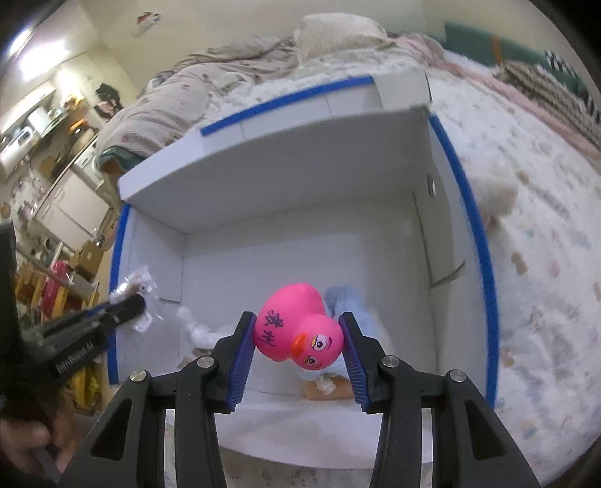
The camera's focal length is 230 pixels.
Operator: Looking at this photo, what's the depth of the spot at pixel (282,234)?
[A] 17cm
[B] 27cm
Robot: [B] 27cm
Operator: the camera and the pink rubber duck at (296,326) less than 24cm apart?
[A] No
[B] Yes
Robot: [B] Yes
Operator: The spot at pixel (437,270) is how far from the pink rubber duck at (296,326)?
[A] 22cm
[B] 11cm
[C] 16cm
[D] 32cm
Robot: [C] 16cm
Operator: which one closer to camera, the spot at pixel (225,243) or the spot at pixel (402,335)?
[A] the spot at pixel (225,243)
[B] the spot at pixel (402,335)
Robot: [B] the spot at pixel (402,335)
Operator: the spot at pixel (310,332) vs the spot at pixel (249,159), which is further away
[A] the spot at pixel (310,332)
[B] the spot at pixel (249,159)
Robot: [B] the spot at pixel (249,159)
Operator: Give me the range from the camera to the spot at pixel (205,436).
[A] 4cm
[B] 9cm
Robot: [A] 4cm
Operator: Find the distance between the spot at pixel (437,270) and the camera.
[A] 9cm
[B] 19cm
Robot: [B] 19cm
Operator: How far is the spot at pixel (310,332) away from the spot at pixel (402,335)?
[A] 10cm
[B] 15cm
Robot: [B] 15cm
